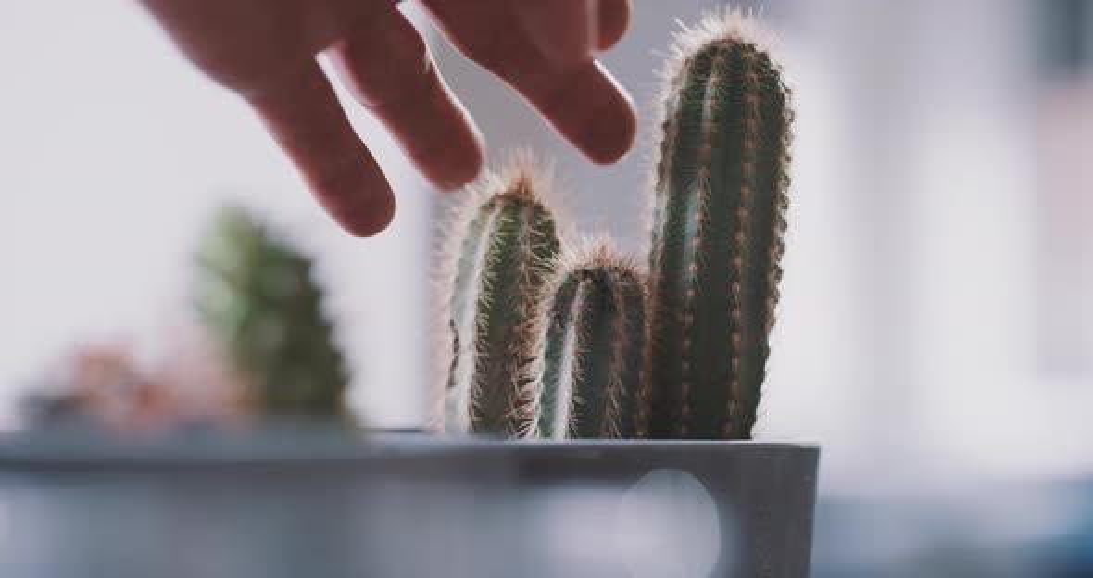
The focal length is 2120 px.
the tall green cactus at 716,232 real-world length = 11.5 cm.
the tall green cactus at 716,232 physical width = 3.4 cm.
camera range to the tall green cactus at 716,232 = 57.1 cm.
